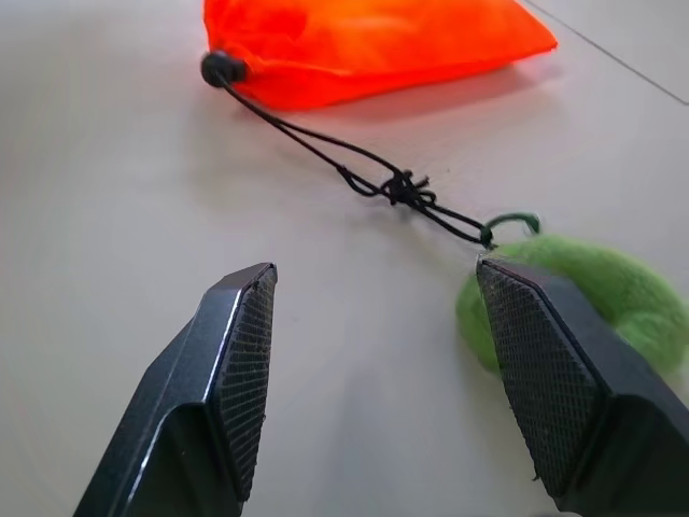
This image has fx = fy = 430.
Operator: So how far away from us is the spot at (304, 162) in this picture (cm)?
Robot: About 21.2 cm from the camera.
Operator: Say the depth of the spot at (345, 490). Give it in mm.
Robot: Looks like 120 mm.
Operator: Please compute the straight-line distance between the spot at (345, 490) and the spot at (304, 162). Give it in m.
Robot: About 0.148 m apart.
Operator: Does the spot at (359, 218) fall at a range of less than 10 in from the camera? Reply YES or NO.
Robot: YES
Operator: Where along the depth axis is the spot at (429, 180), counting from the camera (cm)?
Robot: 20.6 cm, roughly.
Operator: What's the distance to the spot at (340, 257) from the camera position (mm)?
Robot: 178 mm.
